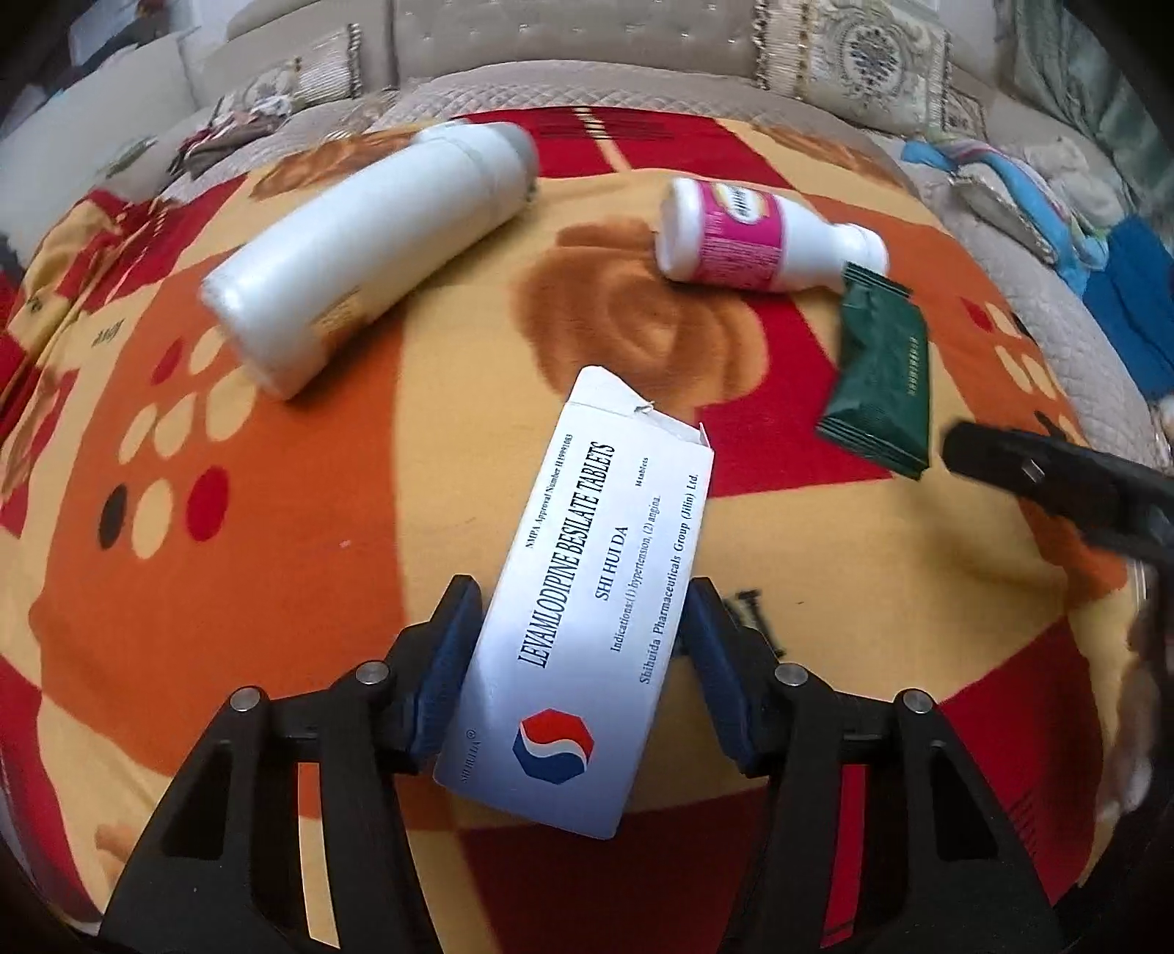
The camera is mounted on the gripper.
gripper opening for the white tablet box seen at (587, 586) (centimetres): 4.5
lens-to-pink label seen at (756, 235) distance (centimetres): 15.4
less depth (the white tablet box seen at (587, 586) vs the green sachet seen at (880, 374)): white tablet box
the tall white bottle seen at (367, 251) camera range (centimetres): 13.9
